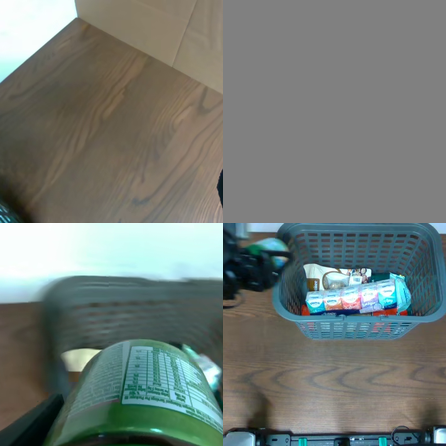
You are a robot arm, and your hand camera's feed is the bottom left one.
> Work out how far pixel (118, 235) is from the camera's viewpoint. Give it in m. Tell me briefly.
The camera sees pixel (118, 235) at a depth of 0.482 metres.
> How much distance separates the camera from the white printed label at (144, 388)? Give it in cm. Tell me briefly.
From the viewpoint of this photo, the white printed label at (144, 388) is 6.3 centimetres away.
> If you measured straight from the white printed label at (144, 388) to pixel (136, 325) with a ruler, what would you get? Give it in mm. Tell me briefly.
The straight-line distance between the white printed label at (144, 388) and pixel (136, 325) is 363 millimetres.
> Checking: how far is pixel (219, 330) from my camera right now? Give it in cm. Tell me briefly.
The distance from the camera to pixel (219, 330) is 48.9 centimetres.
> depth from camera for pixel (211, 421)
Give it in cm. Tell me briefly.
From the viewpoint of this photo, pixel (211, 421) is 6.0 centimetres away.
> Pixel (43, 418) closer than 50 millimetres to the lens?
no
